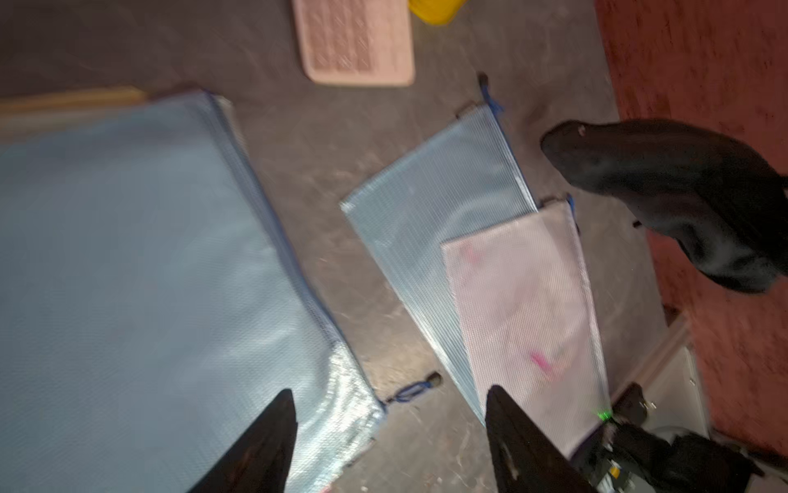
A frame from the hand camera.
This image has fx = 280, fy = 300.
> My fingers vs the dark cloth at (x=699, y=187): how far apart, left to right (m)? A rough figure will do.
right: 0.28m
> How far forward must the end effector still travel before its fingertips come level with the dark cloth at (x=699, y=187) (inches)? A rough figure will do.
about 7in
